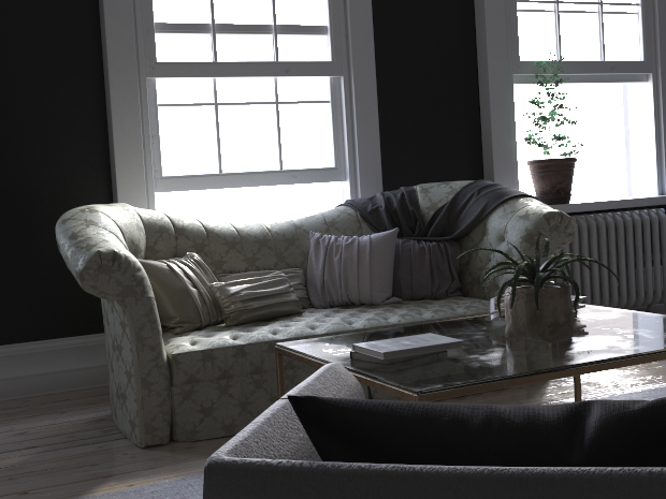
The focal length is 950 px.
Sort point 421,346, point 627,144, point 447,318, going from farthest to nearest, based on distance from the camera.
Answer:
point 627,144, point 447,318, point 421,346

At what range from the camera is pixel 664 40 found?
25.1ft

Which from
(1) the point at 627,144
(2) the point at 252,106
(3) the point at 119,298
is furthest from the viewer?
(1) the point at 627,144

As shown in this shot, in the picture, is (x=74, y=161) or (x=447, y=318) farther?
(x=74, y=161)

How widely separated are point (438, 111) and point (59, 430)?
357cm

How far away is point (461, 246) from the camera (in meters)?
5.82

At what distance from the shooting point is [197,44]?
6065 millimetres

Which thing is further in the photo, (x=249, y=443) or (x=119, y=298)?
(x=119, y=298)

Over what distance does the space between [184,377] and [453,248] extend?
1.98 m

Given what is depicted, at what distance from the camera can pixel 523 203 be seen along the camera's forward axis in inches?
219

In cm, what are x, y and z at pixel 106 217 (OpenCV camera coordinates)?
(-117, -17, 494)

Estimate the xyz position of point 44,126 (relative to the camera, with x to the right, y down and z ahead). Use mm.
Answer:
(-1751, -751, 5767)

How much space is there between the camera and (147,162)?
593cm

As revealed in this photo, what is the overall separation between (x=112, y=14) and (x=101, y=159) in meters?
0.89

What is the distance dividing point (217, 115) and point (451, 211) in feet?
5.41

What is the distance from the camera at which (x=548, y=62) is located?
284 inches

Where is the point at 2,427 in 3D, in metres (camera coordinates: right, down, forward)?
(-1.73, 0.93, 5.02)

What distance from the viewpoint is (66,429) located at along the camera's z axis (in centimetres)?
488

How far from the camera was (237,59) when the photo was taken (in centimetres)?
619

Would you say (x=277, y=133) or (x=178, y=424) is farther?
(x=277, y=133)

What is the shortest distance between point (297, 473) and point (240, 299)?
12.5 ft

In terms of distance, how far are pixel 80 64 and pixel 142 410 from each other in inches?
96.9

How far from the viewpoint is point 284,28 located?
631cm
